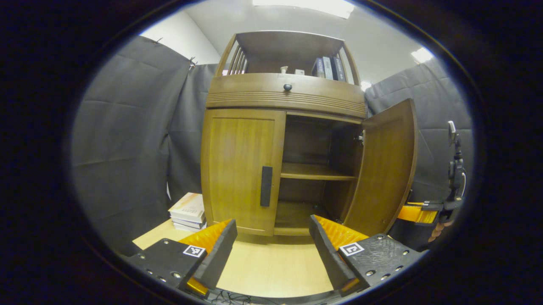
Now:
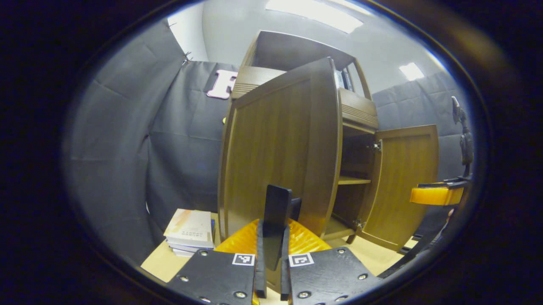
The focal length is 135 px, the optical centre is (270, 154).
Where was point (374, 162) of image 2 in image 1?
[358, 156]
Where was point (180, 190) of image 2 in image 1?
[195, 178]
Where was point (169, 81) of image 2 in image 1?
[180, 87]
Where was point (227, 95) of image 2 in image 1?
hidden
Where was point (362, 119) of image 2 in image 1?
[342, 108]
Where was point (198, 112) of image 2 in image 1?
hidden
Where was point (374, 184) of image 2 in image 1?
[356, 180]
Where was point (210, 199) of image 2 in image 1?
hidden
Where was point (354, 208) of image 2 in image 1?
[339, 205]
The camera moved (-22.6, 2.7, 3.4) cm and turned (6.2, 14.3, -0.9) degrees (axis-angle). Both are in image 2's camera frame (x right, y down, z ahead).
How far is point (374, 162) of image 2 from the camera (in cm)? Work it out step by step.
Match in image 1: (358, 156)
Lens distortion: too large to triangulate
Estimated depth ≈ 44.4 cm
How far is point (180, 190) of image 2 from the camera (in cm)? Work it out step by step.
Match in image 1: (195, 178)
Lens distortion: too large to triangulate
Estimated depth ≈ 69.0 cm
